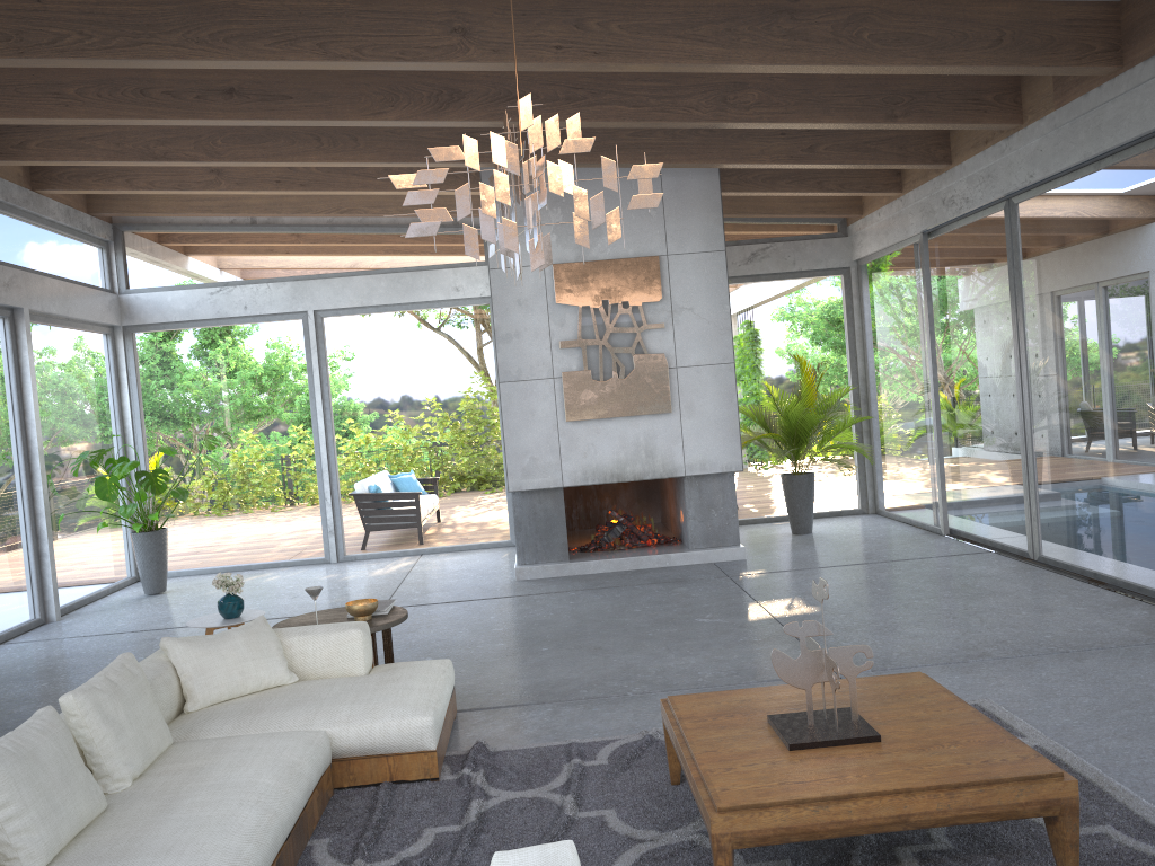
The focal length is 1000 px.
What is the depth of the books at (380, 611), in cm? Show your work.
Edges: (349, 613), (393, 607)
Actual size ≈ 24.9 cm
Apparent size = sqrt((393 - 349)^2 + (613 - 607)^2) = 44 px
Depth = focal length * actual size / apparent size = 1000 * 24.9 / 44 = 565.9 cm
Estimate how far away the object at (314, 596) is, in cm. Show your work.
Edges: (319, 585), (315, 624)
Actual size ≈ 20.3 cm
Apparent size = sqrt((319 - 315)^2 + (624 - 585)^2) = 39 px
Depth = focal length * actual size / apparent size = 1000 * 20.3 / 39 = 520.5 cm
